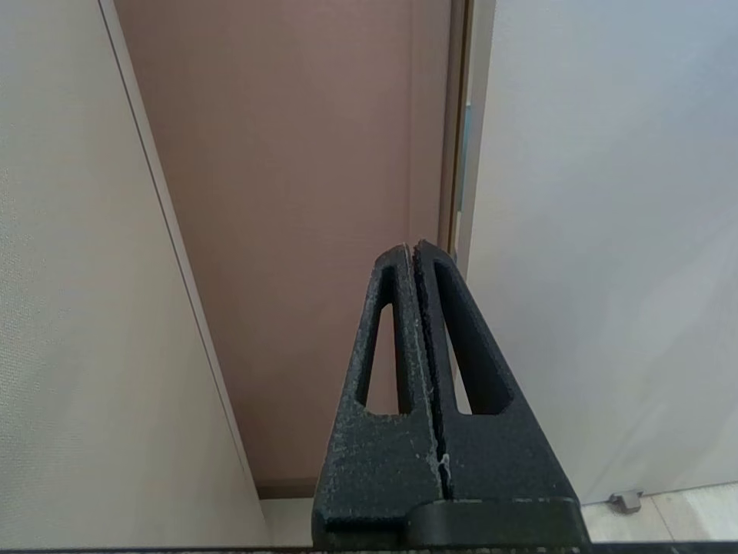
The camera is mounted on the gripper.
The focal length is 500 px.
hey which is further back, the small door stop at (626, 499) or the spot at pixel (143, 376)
The small door stop at (626, 499)
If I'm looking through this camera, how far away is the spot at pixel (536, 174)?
Approximately 50.2 cm
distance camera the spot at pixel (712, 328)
Approximately 65.2 cm
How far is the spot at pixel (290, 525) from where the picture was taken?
Approximately 83.0 cm
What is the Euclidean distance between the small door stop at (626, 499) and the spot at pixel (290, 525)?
Approximately 57.1 cm
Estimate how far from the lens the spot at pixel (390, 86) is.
Approximately 51.2 cm
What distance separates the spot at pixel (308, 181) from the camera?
Approximately 56.6 cm
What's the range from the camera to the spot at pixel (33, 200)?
Approximately 27.1 cm
